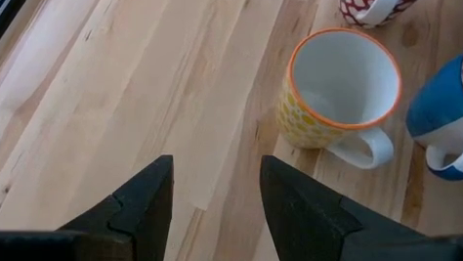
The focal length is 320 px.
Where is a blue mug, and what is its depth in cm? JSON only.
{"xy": [454, 122], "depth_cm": 25.8}
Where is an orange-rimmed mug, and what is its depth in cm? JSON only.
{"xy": [341, 89], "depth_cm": 30.8}
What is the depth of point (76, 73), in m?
0.38
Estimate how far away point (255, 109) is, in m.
0.35
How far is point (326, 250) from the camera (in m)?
0.07
